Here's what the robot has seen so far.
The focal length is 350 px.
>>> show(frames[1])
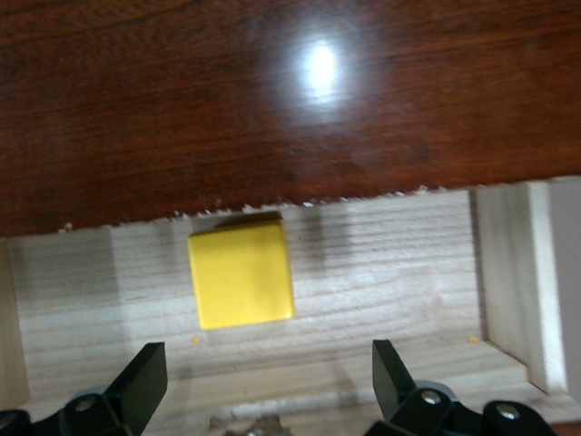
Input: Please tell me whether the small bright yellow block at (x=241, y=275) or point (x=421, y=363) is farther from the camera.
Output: point (x=421, y=363)
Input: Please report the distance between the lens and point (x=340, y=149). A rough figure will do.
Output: about 5 inches
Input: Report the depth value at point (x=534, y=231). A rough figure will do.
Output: about 7 inches
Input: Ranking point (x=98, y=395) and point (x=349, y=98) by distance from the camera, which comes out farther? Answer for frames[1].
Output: point (x=349, y=98)
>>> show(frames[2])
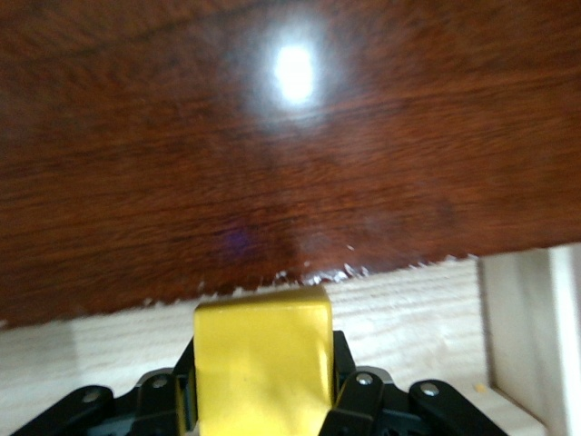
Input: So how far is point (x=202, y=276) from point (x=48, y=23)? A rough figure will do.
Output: about 4 inches
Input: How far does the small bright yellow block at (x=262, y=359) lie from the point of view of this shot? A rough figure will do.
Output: about 5 inches
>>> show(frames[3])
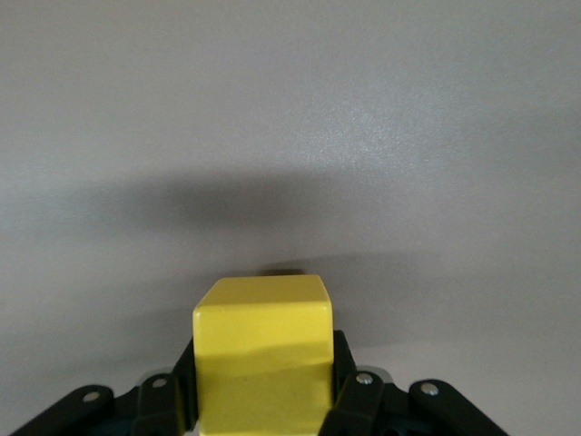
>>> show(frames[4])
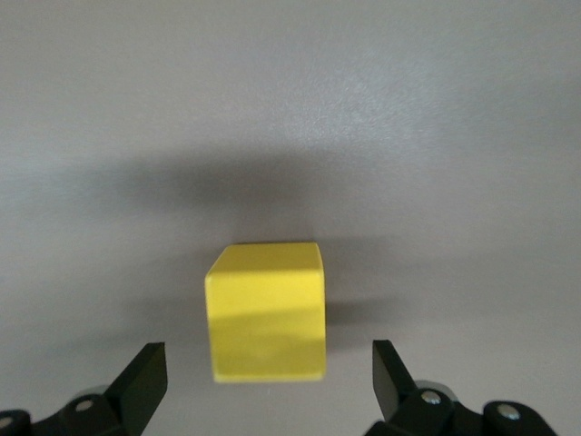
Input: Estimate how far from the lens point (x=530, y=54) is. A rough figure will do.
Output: about 7 inches
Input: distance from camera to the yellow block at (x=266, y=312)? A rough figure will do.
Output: about 6 inches
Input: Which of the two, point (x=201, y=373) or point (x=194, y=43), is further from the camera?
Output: point (x=201, y=373)
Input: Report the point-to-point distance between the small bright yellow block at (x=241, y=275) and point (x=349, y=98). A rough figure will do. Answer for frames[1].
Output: about 4 inches
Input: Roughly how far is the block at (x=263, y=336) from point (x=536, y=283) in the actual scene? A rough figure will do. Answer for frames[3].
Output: about 6 inches
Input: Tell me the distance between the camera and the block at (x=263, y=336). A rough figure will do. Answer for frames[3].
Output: about 5 inches
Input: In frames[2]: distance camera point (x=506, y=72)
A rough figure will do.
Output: about 5 inches
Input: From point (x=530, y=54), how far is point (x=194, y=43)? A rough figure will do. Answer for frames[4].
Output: about 6 inches
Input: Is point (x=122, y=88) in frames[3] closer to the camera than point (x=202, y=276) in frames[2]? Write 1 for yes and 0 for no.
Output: 0
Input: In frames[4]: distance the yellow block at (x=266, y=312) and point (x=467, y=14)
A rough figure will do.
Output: about 7 inches
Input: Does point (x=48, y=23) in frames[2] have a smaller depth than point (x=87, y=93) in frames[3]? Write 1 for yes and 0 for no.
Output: 1
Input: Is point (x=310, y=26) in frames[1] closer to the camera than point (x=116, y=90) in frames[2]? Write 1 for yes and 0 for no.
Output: 0
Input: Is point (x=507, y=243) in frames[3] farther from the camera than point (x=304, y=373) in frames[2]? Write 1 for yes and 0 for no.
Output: 1
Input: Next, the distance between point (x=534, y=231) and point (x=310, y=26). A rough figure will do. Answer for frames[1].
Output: about 6 inches
